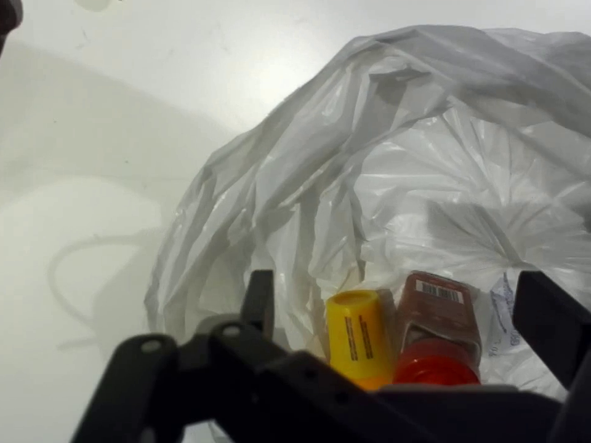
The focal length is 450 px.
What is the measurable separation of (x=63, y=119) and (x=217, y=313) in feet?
0.642

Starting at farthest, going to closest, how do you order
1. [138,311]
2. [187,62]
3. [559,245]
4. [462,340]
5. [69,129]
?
[138,311] → [69,129] → [187,62] → [559,245] → [462,340]

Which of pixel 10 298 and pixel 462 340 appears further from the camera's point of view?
pixel 10 298

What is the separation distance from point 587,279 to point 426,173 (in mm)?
122

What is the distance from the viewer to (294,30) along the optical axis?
0.971ft

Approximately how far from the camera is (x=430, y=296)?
274mm

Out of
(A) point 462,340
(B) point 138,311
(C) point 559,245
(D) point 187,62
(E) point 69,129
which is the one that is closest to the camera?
(A) point 462,340

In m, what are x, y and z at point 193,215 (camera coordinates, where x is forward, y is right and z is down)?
(0.262, -0.058, -0.003)

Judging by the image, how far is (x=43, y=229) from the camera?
0.398m

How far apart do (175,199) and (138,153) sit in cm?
4.5

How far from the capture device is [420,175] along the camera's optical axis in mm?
293

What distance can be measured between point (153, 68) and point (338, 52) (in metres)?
0.142

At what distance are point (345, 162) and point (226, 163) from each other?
80 mm

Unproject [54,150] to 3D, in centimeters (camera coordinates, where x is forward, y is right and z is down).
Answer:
(37.1, -19.4, -5.7)

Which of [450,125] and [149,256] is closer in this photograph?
[450,125]

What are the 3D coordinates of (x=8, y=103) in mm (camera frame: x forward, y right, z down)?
(369, -228, -95)

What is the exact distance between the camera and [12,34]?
35.1 centimetres

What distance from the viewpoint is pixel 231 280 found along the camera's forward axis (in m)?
0.331

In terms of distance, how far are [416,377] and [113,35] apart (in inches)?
11.97

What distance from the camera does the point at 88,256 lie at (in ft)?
1.293

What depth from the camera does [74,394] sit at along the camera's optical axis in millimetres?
451

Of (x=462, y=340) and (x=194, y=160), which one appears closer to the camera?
(x=462, y=340)

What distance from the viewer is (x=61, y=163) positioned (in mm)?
373
